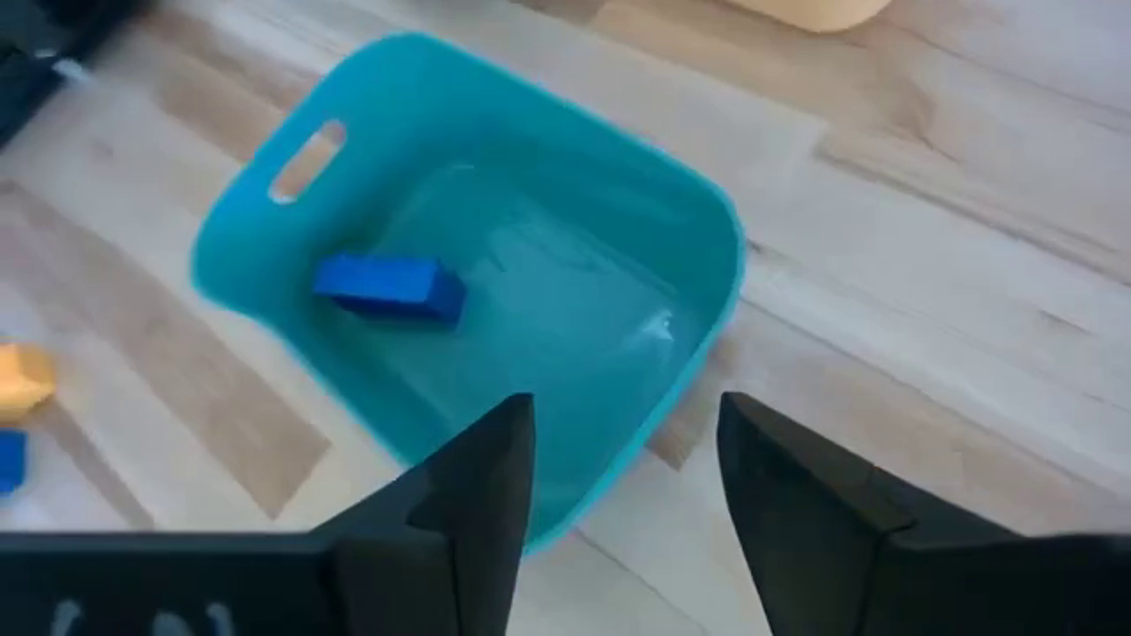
(1) Once the photo is flipped left to right, which side of the frame holds the blue block seen at (382, 285), right or left?
Solution: Right
(2) Which way should I slide the crop box to centre the blue block seen at (382, 285), left or right?
Solution: Left
